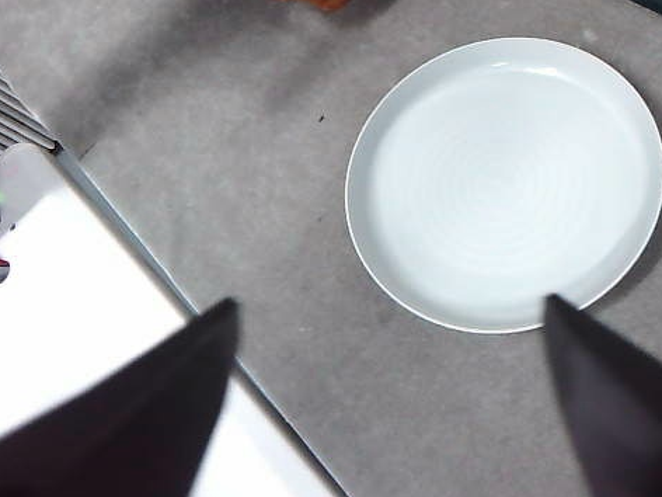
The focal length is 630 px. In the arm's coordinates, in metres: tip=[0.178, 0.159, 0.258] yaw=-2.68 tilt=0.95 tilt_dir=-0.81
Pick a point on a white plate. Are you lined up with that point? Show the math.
White plate: pixel (507, 171)
Where the gripper would land if lowered straight down: (565, 445)
Error right in the image ≈ -0.012 m
Error up in the image ≈ 0.150 m
Image right, in the arm's axes = (cos(yaw), sin(yaw)) = (cos(-2.68), sin(-2.68)) = (-0.895, -0.445)
Image up, in the arm's axes = (-sin(yaw), cos(yaw)) = (0.445, -0.895)
Move = error right * image right + error up * image up = -0.012 * (-0.895, -0.445) + 0.150 * (0.445, -0.895) = (0.077, -0.129) m
Goal = tip + move = (0.178, 0.159) + (0.077, -0.129) = (0.255, 0.030) m
Length of the move = sqrt(0.077^2 + (-0.129)^2) = 0.150 m
Lined up (within 0.02 m)? 0.150 >= 0.02, so no
